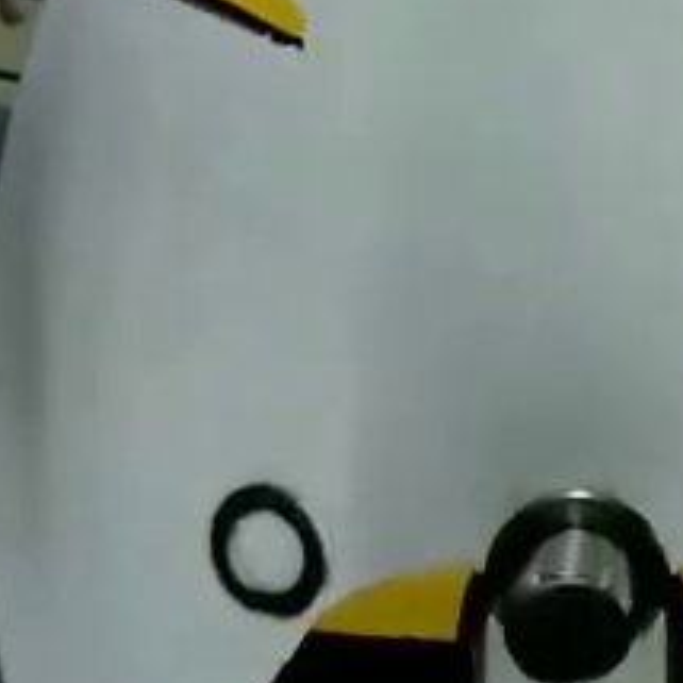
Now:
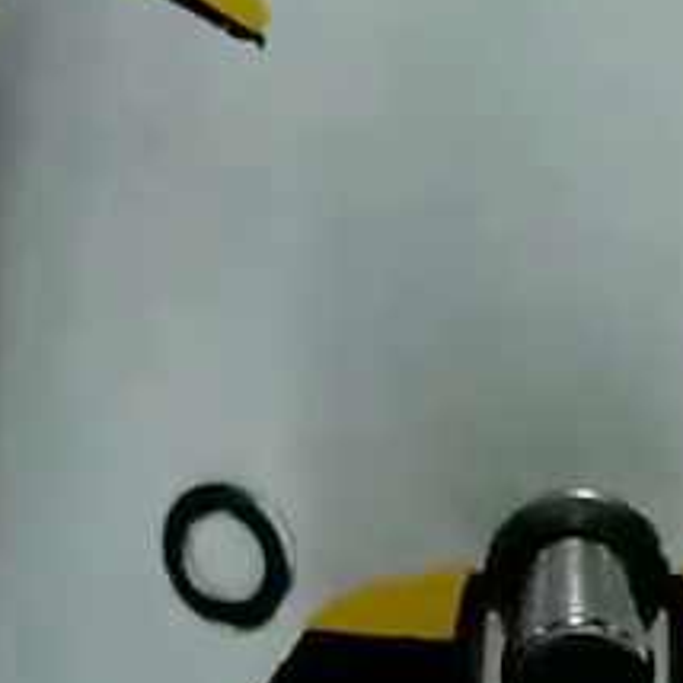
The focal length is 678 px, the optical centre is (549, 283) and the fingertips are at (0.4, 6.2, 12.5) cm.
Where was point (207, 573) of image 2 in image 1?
[251, 567]
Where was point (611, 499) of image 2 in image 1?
[607, 498]
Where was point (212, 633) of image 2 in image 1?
[254, 622]
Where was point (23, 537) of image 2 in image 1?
[74, 539]
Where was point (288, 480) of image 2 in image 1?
[325, 479]
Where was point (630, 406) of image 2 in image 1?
[632, 411]
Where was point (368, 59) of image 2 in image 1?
[387, 85]
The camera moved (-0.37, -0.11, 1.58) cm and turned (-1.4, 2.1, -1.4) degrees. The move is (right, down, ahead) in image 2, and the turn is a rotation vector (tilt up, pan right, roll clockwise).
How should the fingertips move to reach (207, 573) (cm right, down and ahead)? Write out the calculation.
Match in image 1: (251, 567)
Lens distortion: too large to triangulate
Depth by eye ≈ 13.6 cm
Right of the camera ≈ -8.2 cm
Down from the camera ≈ 6.9 cm
Offset = (right, down, depth) - fingertips = (-8.2, 6.9, 13.6) - (0.4, 6.2, 12.5) = (-8.6, 0.7, 1.1) cm
Between the fingers? no
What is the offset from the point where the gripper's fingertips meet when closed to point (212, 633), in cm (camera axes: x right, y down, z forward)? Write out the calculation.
Match in image 1: (254, 622)
Lens distortion: too large to triangulate
Depth by eye ≈ 13.3 cm
Right of the camera ≈ -8.1 cm
Down from the camera ≈ 8.5 cm
Offset = (right, down, depth) - fingertips = (-8.1, 8.5, 13.3) - (0.4, 6.2, 12.5) = (-8.5, 2.3, 0.8) cm
Between the fingers? no
